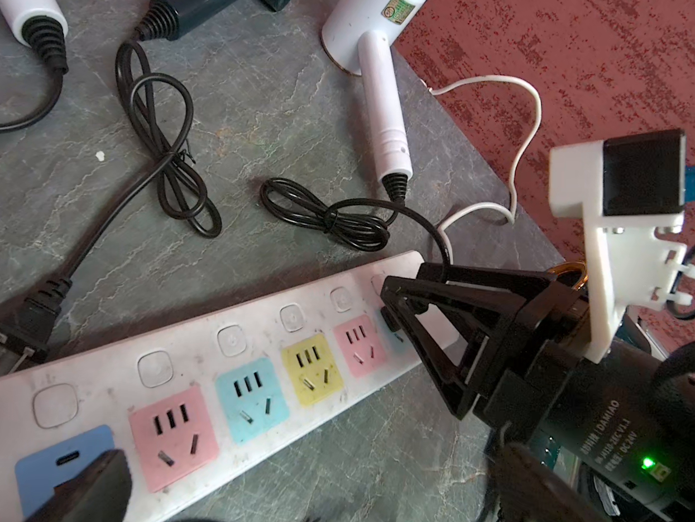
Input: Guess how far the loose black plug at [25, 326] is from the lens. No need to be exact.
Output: About 17 centimeters.
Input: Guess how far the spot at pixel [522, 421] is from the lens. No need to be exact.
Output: About 18 centimeters.
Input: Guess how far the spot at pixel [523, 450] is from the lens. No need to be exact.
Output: About 9 centimeters.
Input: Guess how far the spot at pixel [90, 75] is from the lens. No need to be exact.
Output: About 25 centimeters.
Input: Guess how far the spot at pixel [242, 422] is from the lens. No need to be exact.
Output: About 19 centimeters.
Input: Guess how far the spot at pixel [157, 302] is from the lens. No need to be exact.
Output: About 22 centimeters.
